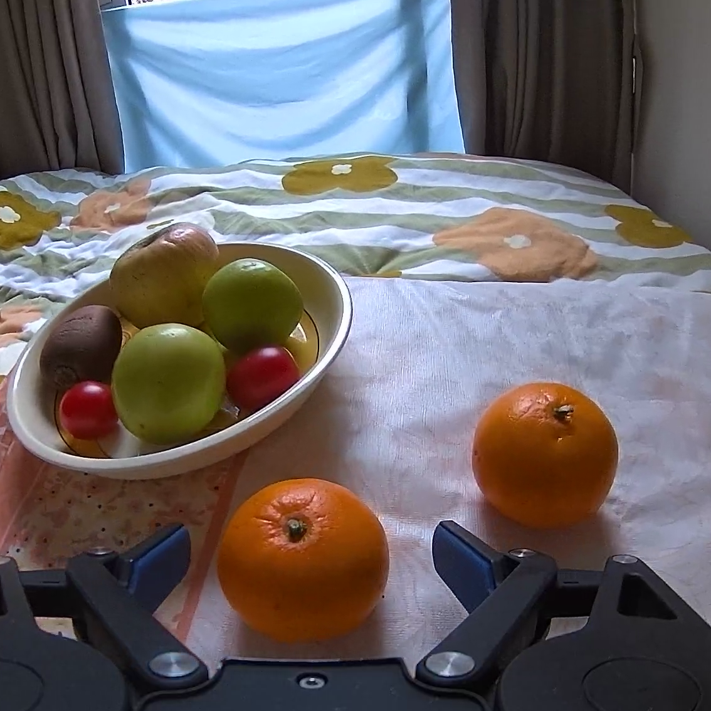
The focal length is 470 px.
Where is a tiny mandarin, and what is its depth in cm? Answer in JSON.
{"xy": [302, 555], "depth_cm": 13.6}
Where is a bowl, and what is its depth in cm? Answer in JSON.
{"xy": [323, 289], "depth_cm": 25.9}
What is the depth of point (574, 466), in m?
0.146
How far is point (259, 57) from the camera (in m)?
1.113
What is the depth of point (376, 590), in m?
0.146
